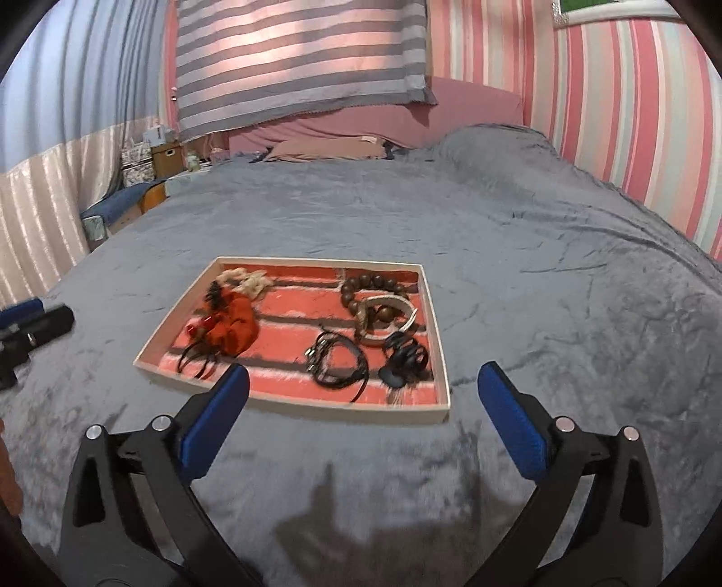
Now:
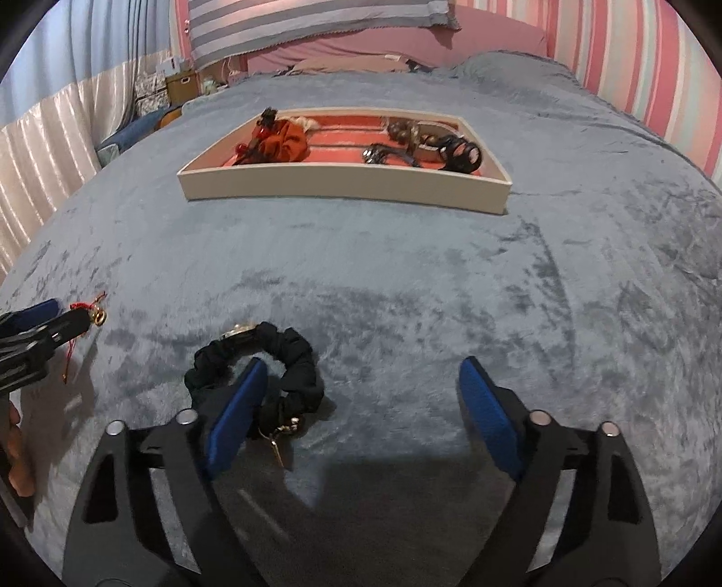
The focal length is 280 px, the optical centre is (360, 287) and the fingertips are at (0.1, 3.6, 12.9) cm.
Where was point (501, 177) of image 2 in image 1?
[442, 394]
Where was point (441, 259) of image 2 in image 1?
[364, 498]
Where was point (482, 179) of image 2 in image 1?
[418, 409]
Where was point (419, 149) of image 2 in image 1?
[366, 338]
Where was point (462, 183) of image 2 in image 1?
[397, 412]
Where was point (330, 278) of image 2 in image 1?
[269, 519]
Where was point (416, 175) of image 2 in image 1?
[349, 410]
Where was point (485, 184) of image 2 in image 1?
[421, 410]
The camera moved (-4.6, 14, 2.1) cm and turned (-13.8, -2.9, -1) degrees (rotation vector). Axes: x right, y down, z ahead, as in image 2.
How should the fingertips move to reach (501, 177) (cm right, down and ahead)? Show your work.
Same point in image 1: (442, 394)
Lens distortion: too large to triangulate
Depth by eye ≈ 22.6 cm
Right of the camera ≈ 13.3 cm
Down from the camera ≈ -10.4 cm
Offset = (right, down, depth) - fingertips = (13.3, -10.4, 22.6) - (0.1, 3.6, 12.9) = (13.2, -14.0, 9.7) cm
Would the fingertips close on that exact spot? no
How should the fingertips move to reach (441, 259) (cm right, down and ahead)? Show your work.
Same point in image 1: (364, 498)
Lens distortion: too large to triangulate
Depth by eye ≈ 18.7 cm
Right of the camera ≈ 5.6 cm
Down from the camera ≈ -1.9 cm
Offset = (right, down, depth) - fingertips = (5.6, -1.9, 18.7) - (0.1, 3.6, 12.9) = (5.5, -5.5, 5.8) cm
Would the fingertips close on that exact spot? no
